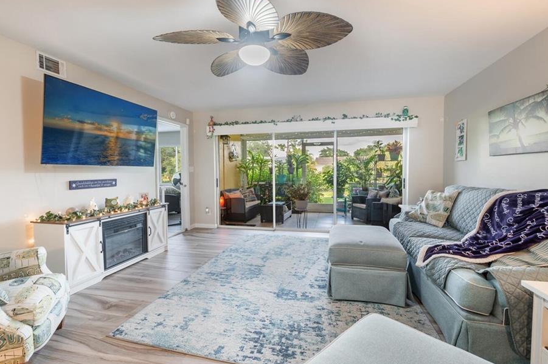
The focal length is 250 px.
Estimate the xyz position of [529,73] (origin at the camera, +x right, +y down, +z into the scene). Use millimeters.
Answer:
(2474, -1046, 2467)

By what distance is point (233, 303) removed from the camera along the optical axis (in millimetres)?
2224

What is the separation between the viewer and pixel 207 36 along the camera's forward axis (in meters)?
1.87

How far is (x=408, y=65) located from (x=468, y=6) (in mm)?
1108

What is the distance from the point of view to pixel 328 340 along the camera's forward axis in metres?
1.71

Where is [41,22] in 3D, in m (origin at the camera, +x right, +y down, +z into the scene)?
(-1.96, -1.34, 2.12)

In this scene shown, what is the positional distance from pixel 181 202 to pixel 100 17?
3655 mm

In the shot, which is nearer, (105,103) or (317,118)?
(105,103)

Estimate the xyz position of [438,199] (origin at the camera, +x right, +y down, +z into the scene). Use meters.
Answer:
(2.11, 0.23, 3.21)

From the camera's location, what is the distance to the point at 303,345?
5.49 feet

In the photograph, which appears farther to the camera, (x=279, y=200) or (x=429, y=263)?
(x=279, y=200)

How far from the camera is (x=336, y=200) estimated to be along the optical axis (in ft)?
16.4

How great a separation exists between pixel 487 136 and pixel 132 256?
480 cm

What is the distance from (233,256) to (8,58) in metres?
3.15

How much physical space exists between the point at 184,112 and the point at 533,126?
5.20m

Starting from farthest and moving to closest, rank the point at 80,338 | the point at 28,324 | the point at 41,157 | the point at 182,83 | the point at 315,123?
1. the point at 315,123
2. the point at 182,83
3. the point at 41,157
4. the point at 80,338
5. the point at 28,324

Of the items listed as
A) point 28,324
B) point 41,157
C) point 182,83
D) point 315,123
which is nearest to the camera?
point 28,324

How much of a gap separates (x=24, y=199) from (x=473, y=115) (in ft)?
17.7

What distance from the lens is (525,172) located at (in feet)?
8.23

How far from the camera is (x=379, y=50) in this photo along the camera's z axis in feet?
8.77

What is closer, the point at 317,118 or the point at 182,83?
the point at 182,83

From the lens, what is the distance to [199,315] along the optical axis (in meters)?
2.04

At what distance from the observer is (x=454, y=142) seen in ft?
13.1
